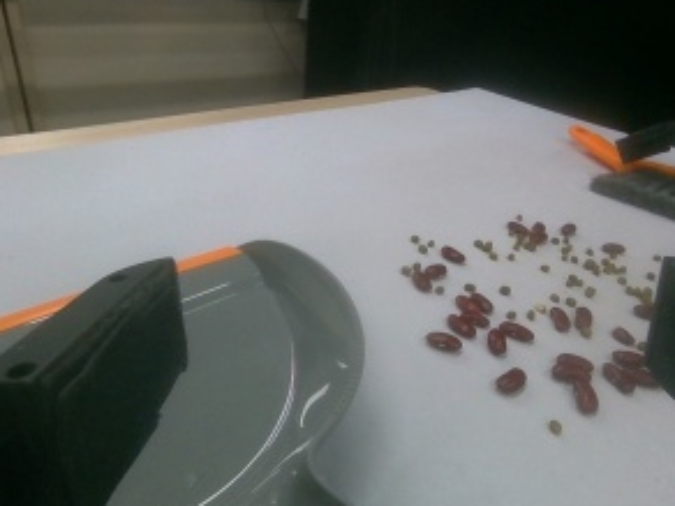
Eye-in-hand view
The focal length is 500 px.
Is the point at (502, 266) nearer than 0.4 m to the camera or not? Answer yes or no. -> yes
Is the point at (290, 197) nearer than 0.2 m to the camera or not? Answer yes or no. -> no
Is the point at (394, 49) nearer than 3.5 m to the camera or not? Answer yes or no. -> yes
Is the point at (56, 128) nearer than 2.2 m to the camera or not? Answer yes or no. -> yes
